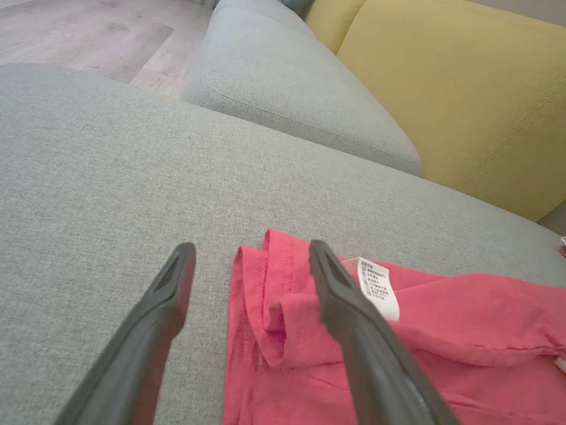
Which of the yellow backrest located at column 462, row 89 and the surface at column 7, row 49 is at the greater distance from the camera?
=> the surface at column 7, row 49
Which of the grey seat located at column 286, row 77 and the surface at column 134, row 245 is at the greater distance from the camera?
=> the grey seat located at column 286, row 77
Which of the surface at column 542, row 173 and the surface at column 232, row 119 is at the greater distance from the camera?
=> the surface at column 542, row 173
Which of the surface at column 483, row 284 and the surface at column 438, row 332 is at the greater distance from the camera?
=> the surface at column 483, row 284
